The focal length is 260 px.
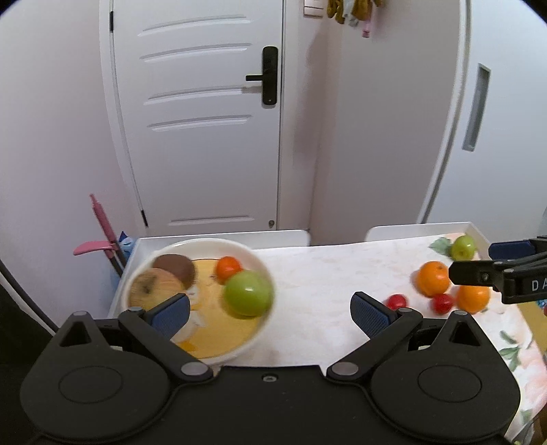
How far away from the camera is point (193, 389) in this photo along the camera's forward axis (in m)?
0.05

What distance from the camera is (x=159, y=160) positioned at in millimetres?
1151

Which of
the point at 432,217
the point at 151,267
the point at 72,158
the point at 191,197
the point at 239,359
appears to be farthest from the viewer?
the point at 191,197

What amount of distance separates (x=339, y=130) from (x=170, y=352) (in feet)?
3.31

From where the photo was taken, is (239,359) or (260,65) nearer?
(239,359)

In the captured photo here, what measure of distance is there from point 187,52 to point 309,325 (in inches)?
44.57

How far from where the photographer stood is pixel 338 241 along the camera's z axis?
1.07 meters

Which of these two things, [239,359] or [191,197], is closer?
[239,359]

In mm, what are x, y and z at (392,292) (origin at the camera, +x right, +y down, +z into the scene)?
(185, 84, 347)

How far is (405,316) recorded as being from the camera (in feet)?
0.28

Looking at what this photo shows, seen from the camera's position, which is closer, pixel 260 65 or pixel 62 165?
pixel 62 165

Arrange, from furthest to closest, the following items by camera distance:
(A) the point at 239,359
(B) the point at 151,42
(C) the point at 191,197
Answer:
(C) the point at 191,197, (B) the point at 151,42, (A) the point at 239,359

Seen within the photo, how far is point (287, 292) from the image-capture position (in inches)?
13.80

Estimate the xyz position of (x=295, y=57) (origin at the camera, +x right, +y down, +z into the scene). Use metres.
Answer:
(0.115, -0.786, 0.915)

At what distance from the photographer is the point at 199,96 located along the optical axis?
0.99 m

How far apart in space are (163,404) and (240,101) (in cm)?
118.1

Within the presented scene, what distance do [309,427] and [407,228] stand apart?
1.509 feet

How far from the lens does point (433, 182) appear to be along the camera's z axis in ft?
1.49

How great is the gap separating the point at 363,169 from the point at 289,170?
0.56 metres

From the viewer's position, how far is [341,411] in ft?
0.15

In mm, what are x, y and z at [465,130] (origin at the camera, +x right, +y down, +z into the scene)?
(409, -221, 380)

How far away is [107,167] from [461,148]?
4.325 feet

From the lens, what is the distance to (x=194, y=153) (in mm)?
1157
